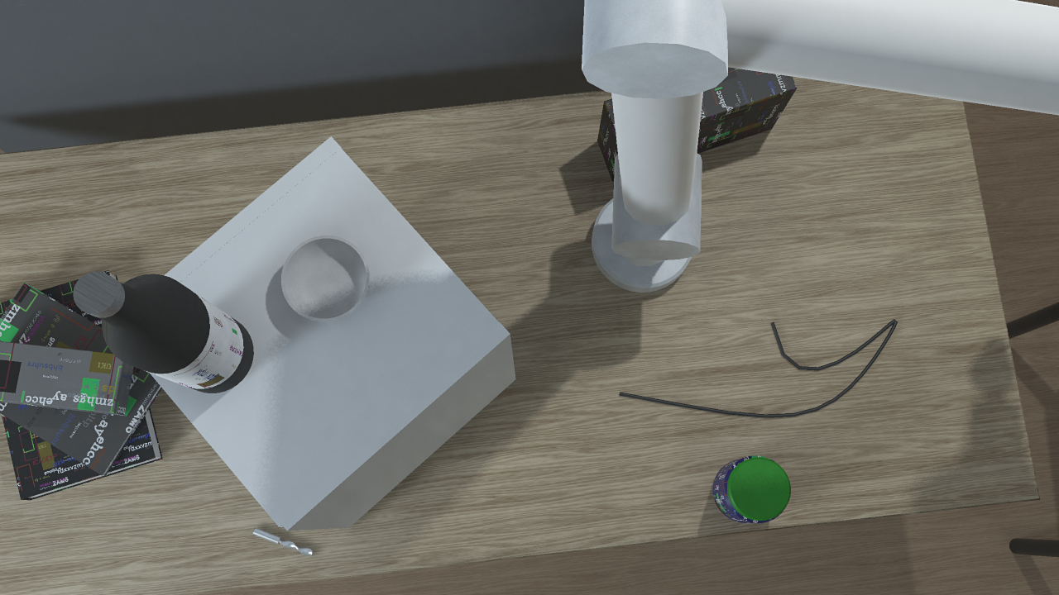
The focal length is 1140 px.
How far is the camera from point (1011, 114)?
2.194 meters

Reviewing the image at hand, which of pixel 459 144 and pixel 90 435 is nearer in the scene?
pixel 90 435

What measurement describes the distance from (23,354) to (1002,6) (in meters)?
1.135

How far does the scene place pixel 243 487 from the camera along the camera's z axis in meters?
1.420

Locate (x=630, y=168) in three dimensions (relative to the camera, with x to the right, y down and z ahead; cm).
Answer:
(9.4, -12.2, 106.8)

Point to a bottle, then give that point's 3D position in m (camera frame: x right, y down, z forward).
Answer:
(168, 330), at (-0.278, 0.026, 0.874)

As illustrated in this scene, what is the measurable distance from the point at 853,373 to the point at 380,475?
621 mm

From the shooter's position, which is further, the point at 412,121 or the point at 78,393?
the point at 412,121

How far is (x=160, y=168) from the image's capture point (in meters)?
1.500

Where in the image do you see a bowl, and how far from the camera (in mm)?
[325, 278], 1094 mm

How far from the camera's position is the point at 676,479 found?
1.421 meters

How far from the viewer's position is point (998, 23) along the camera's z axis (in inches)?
31.45

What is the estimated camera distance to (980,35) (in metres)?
0.794

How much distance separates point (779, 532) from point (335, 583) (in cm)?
80.2

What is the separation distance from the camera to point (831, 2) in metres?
0.773

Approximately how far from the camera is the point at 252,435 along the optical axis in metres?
1.070

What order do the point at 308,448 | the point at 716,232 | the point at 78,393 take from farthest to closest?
the point at 716,232, the point at 78,393, the point at 308,448

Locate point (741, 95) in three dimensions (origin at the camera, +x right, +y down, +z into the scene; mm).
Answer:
(254, -242, 1362)

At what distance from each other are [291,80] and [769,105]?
0.645 metres
